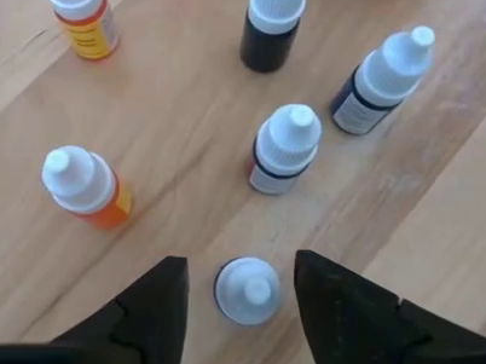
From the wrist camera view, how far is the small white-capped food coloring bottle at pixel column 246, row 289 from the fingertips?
Approx. 0.7in
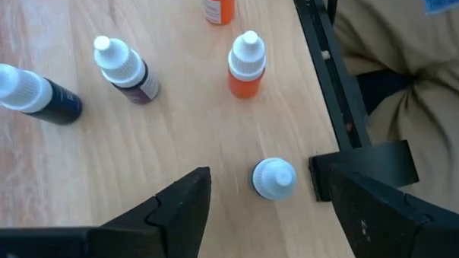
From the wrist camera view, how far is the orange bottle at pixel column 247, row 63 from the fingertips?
Approx. 1.9in
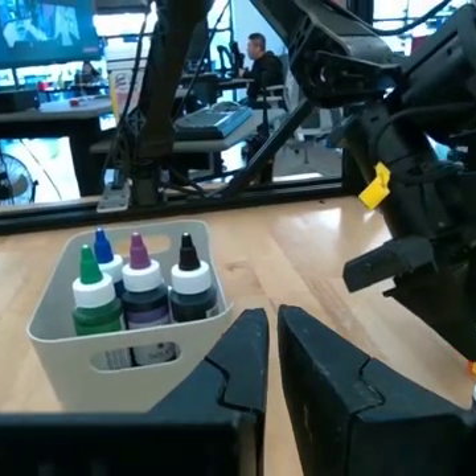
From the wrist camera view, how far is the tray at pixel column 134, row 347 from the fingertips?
Approx. 7.2in
